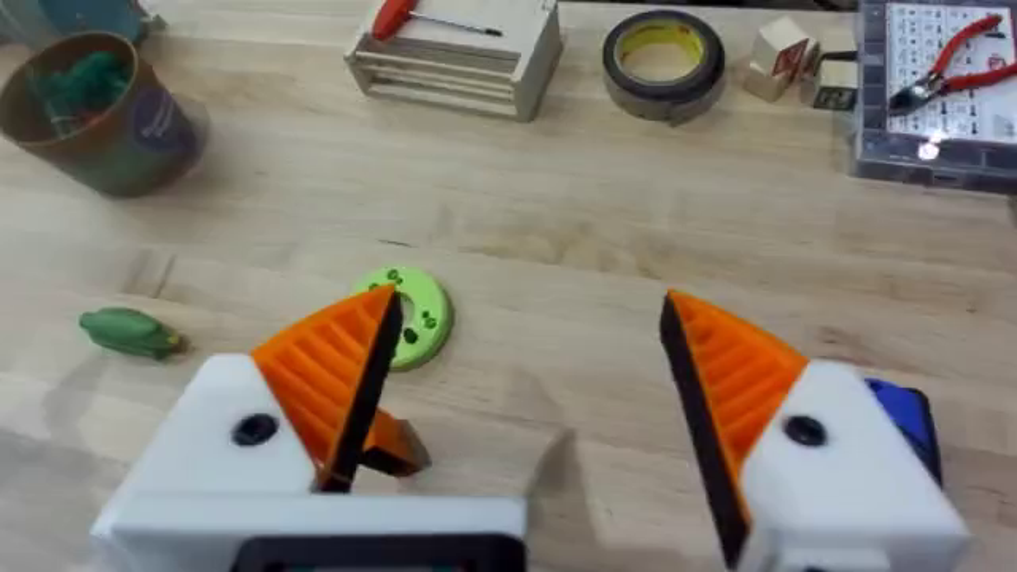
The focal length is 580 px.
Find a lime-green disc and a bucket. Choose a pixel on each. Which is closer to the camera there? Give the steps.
Lime-green disc: at (421, 293), depth ≈ 47.3 cm
Bucket: at (132, 150), depth ≈ 54.0 cm
Depths: 47.3 < 54.0
Closer: lime-green disc
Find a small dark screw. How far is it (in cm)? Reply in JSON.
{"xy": [266, 423], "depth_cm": 12.9}
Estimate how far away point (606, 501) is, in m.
0.404
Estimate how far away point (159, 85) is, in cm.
56.2
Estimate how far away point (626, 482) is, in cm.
40.8
